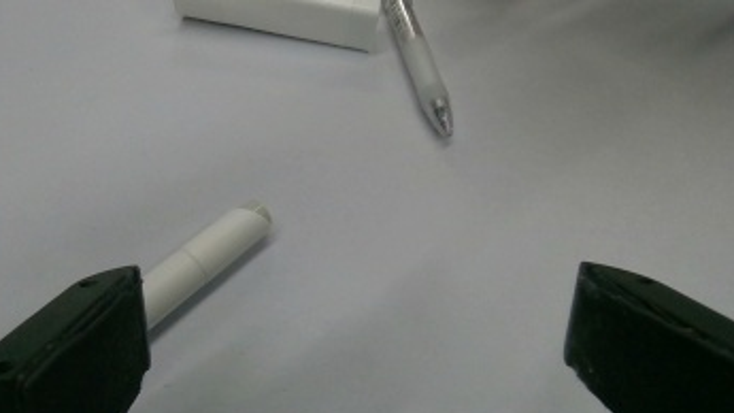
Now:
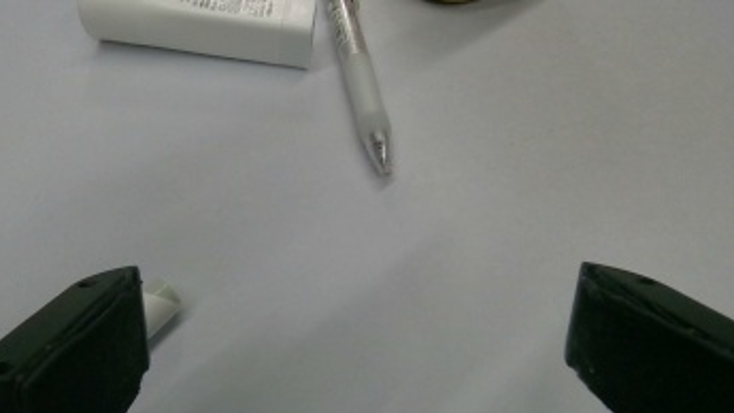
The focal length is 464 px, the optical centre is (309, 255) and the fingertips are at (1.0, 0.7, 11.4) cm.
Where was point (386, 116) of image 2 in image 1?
[444, 87]
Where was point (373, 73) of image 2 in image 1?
[429, 50]
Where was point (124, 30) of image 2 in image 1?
[209, 7]
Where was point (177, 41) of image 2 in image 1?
[254, 20]
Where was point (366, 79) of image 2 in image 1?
[423, 55]
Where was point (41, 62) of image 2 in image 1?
[129, 32]
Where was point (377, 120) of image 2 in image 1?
[437, 91]
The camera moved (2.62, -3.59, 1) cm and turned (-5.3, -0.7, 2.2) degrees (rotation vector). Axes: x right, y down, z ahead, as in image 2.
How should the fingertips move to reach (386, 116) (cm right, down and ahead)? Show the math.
Match in image 1: (444, 87)
Lens distortion: small
Corrected for the turn = (444, 87) rotated by (5.3, 0.7, -2.2) degrees = (448, 30)
Shift in y = 30 − 116 = -86 px
Pixels from centre = 30 − 255 = -225 px
Depth = (focal length × move down − pixels from centre × move ahead) / shift = (464 × (-3.59) − (-225) × 1) / (-86) = (-1665.76 − (-225)) / (-86) = -1440.76 / (-86) = 16.8 cm
Right of the camera = (x − centre x) × depth / focal length = (386 − 309) × 16.8 / 464 = 2.8 cm
Down from the camera = (y − centre y) × depth / focal length = (116 − 255) × 16.8 / 464 = -5.0 cm
From the fingertips = (right, down, depth) − fingertips = (2.8, -5.0, 16.8) − (1.0, 0.7, 11.4) = (1.8, -5.7, 5.4) cm
Between the fingers? no
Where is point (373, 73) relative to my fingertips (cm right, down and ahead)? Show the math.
Match in image 1: (429, 50)
Lens distortion: small
Corrected for the turn = (429, 50) rotated by (5.3, 0.7, -2.2) degrees = (432, -9)
Shift in y = -9 − 73 = -82 px
Pixels from centre = -9 − 255 = -264 px
Depth = (focal length × move down − pixels from centre × move ahead) / shift = (464 × (-3.59) − (-264) × 1) / (-82) = (-1665.76 − (-264)) / (-82) = -1401.76 / (-82) = 17.1 cm
Right of the camera = (x − centre x) × depth / focal length = (373 − 309) × 17.1 / 464 = 2.4 cm
Down from the camera = (y − centre y) × depth / focal length = (73 − 255) × 17.1 / 464 = -6.7 cm
From the fingertips = (right, down, depth) − fingertips = (2.4, -6.7, 17.1) − (1.0, 0.7, 11.4) = (1.4, -7.4, 5.7) cm
Between the fingers? no
